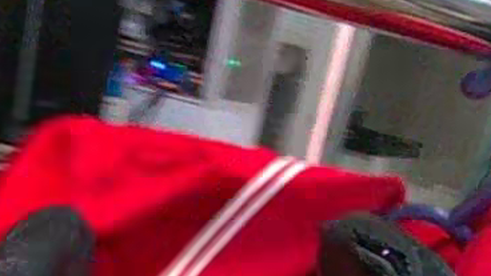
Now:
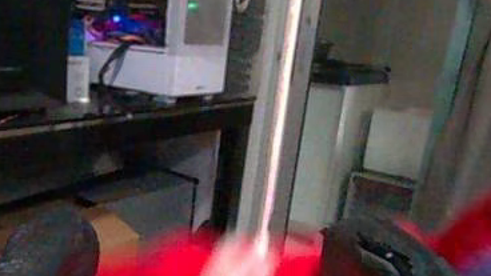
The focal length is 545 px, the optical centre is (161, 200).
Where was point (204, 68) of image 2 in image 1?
[239, 124]
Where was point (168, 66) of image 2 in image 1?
[204, 117]
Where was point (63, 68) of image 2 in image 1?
[99, 108]
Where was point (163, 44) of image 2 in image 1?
[201, 96]
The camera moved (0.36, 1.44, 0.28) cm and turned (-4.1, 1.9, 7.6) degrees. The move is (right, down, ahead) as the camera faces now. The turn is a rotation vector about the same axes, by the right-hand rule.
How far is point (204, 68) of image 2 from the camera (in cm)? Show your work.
In image 1: (239, 124)
Lens distortion: small
Without the rotation = (239, 124) rotated by (4.1, -1.9, -7.6) degrees = (208, 76)
Parallax in y = 76 - 68 = 8 px, too small to triangulate
Estimated depth ~ 108.4 cm
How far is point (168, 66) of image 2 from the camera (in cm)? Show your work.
In image 1: (204, 117)
Lens distortion: small
Without the rotation = (204, 117) rotated by (4.1, -1.9, -7.6) degrees = (172, 73)
Parallax in y = 73 - 66 = 7 px, too small to triangulate
Estimated depth ~ 102.9 cm
